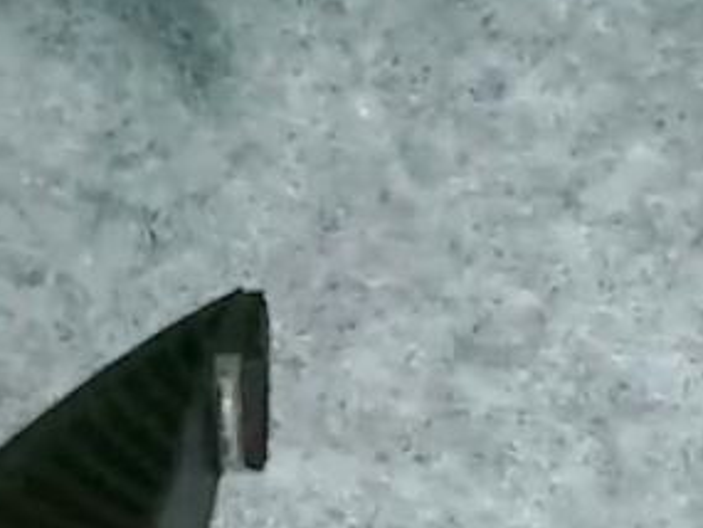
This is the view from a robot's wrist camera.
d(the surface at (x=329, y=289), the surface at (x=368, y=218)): 12 mm
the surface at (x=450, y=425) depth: 170 mm
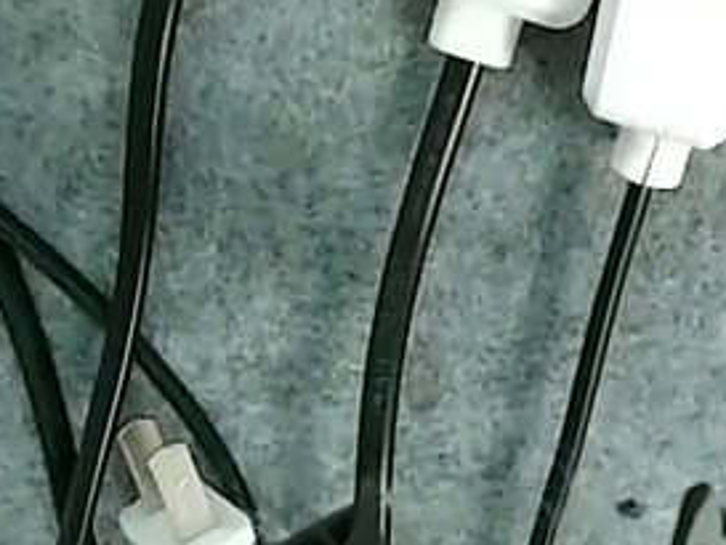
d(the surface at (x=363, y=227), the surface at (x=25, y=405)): 61 mm
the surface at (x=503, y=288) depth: 171 mm
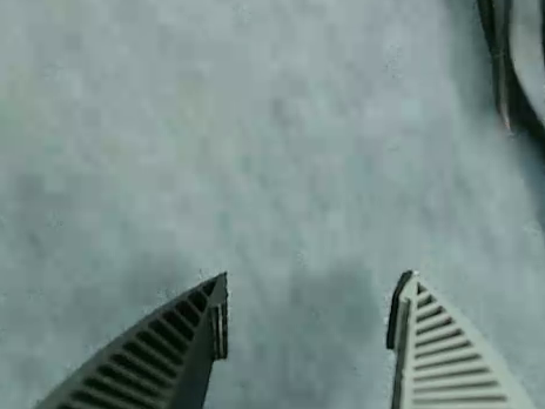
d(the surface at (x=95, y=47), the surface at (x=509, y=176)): 115 mm
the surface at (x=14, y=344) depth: 145 mm
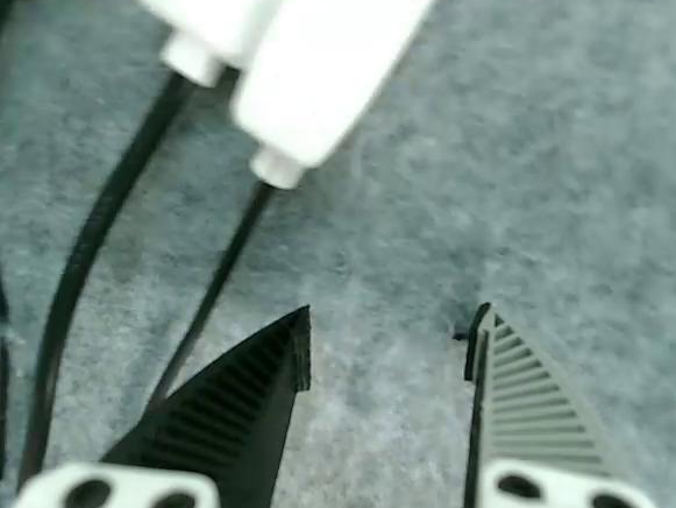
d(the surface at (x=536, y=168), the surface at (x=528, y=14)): 31 mm
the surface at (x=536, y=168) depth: 115 mm
